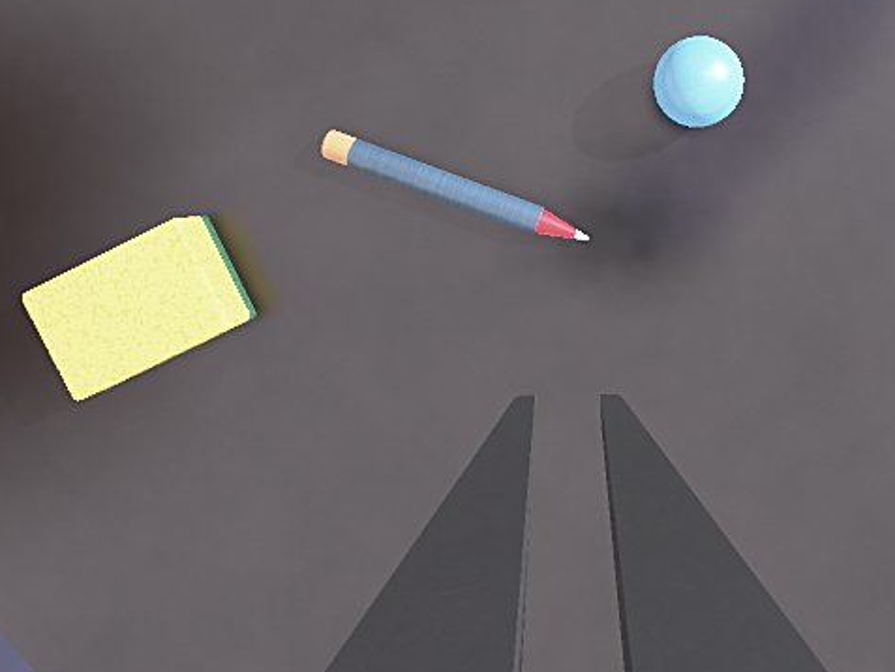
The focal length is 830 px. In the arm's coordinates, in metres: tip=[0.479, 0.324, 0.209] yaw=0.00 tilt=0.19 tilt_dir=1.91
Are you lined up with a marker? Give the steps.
Marker: pixel (443, 186)
Going straight down, the gripper lands at: (601, 250)
Offset right in the image ≈ -0.073 m
Offset up in the image ≈ 0.032 m
Image right, in the arm's axes = (cos(yaw), sin(yaw)) = (cos(0.00), sin(0.00)) = (1.000, 0.000)
Image up, in the arm's axes = (-sin(yaw), cos(yaw)) = (0.000, 1.000)
Move = offset right * image right + offset up * image up = -0.073 * (1.000, 0.000) + 0.032 * (0.000, 1.000) = (-0.073, 0.032) m
Target = tip + move = (0.479, 0.324) + (-0.073, 0.032) = (0.406, 0.356) m
Distance to move = sqrt((-0.073)^2 + 0.032^2) = 0.080 m
Lined up (within 0.02 m)? 0.080 >= 0.02, so no
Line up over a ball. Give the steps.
Ball: pixel (698, 81)
Going straight down, the gripper lands at: (601, 250)
Offset right in the image ≈ 0.043 m
Offset up in the image ≈ 0.075 m
Image right, in the arm's axes = (cos(yaw), sin(yaw)) = (cos(0.00), sin(0.00)) = (1.000, 0.000)
Image up, in the arm's axes = (-sin(yaw), cos(yaw)) = (0.000, 1.000)
Move = offset right * image right + offset up * image up = 0.043 * (1.000, 0.000) + 0.075 * (0.000, 1.000) = (0.043, 0.075) m
Target = tip + move = (0.479, 0.324) + (0.043, 0.075) = (0.522, 0.399) m
Distance to move = sqrt(0.043^2 + 0.075^2) = 0.086 m
Lined up before moving (within 0.02 m)? 0.086 >= 0.02, so no
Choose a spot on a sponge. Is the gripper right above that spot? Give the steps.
Sponge: pixel (139, 305)
Going straight down, the gripper lands at: (601, 250)
Offset right in the image ≈ -0.215 m
Offset up in the image ≈ -0.021 m
Image right, in the arm's axes = (cos(yaw), sin(yaw)) = (cos(0.00), sin(0.00)) = (1.000, 0.000)
Image up, in the arm's axes = (-sin(yaw), cos(yaw)) = (0.000, 1.000)
Move = offset right * image right + offset up * image up = -0.215 * (1.000, 0.000) + (-0.021) * (0.000, 1.000) = (-0.215, -0.021) m
Target = tip + move = (0.479, 0.324) + (-0.215, -0.021) = (0.264, 0.303) m
Distance to move = sqrt((-0.215)^2 + (-0.021)^2) = 0.216 m
Lined up (within 0.02 m)? 0.216 >= 0.02, so no
